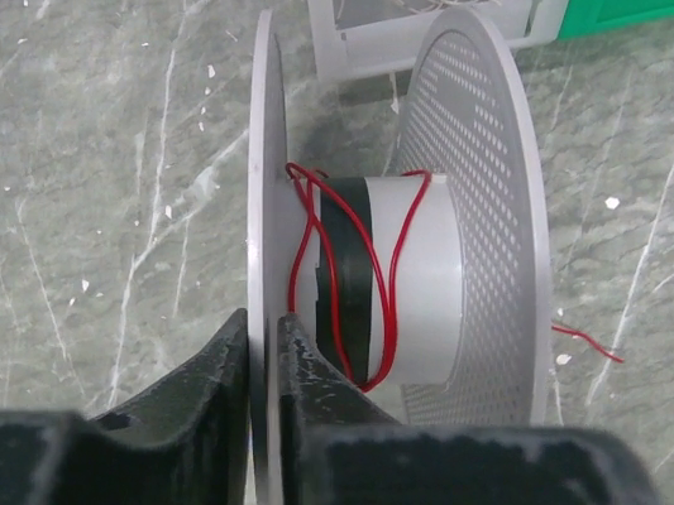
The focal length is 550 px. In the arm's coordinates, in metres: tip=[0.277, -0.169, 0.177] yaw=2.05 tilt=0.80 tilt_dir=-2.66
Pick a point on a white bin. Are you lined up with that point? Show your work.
White bin: pixel (363, 53)
Where the gripper would land if it went straight down: (267, 319)
Error right in the picture ≈ 0.040 m
Error up in the picture ≈ 0.105 m
Picture right, in the arm's axes = (cos(yaw), sin(yaw)) = (cos(2.05), sin(2.05)) = (-0.461, 0.887)
Picture up, in the arm's axes = (-sin(yaw), cos(yaw)) = (-0.887, -0.461)
Move = error right * picture right + error up * picture up = 0.040 * (-0.461, 0.887) + 0.105 * (-0.887, -0.461) = (-0.112, -0.013) m
New position = tip + move = (0.277, -0.169) + (-0.112, -0.013) = (0.165, -0.182) m
Distance to move = sqrt((-0.112)^2 + (-0.013)^2) = 0.113 m
Lined up (within 0.02 m)? 0.113 >= 0.02, so no
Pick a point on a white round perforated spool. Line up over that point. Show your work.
White round perforated spool: pixel (467, 139)
Where the gripper would land if it went straight down: (267, 319)
Error right in the picture ≈ 0.057 m
Error up in the picture ≈ 0.051 m
Picture right, in the arm's axes = (cos(yaw), sin(yaw)) = (cos(2.05), sin(2.05)) = (-0.461, 0.887)
Picture up, in the arm's axes = (-sin(yaw), cos(yaw)) = (-0.887, -0.461)
Move = error right * picture right + error up * picture up = 0.057 * (-0.461, 0.887) + 0.051 * (-0.887, -0.461) = (-0.072, 0.027) m
New position = tip + move = (0.277, -0.169) + (-0.072, 0.027) = (0.205, -0.142) m
Distance to move = sqrt((-0.072)^2 + 0.027^2) = 0.077 m
Lined up before moving (within 0.02 m)? 0.077 >= 0.02, so no
